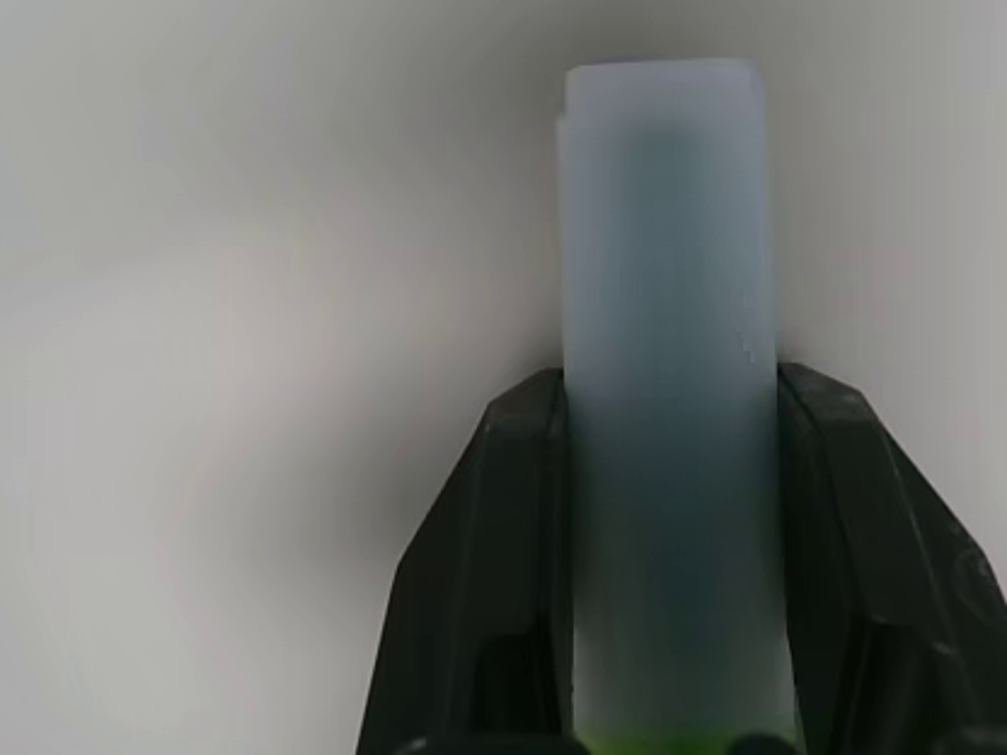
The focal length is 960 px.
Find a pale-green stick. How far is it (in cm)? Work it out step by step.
Pixel: (666, 388)
Opposite edges: (663, 64), (684, 736)
Apparent size = √((684 − 663)² + (736 − 64)²) = 672 px
True size ≈ 7.5 cm
Distance from the camera = focal length × true size ÷ apparent size = 960 × 7.5 ÷ 672 = 10.7 cm
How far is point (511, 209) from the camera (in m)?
0.120
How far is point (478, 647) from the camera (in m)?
0.077
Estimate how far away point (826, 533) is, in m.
0.090
